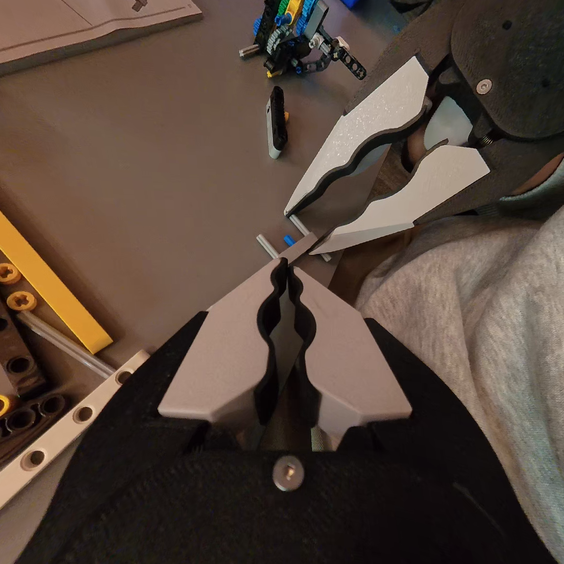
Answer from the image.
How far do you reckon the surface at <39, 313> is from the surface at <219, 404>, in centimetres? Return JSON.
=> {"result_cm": 9.1}
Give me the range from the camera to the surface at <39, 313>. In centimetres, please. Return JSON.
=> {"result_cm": 10.8}
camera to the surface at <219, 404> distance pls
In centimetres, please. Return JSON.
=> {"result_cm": 6.6}
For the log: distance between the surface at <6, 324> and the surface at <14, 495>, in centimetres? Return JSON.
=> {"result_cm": 5.5}
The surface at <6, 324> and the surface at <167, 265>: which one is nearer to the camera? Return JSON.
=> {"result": "surface at <6, 324>"}
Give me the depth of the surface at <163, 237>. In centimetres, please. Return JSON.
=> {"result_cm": 14.1}
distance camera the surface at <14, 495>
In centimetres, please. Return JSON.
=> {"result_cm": 8.3}
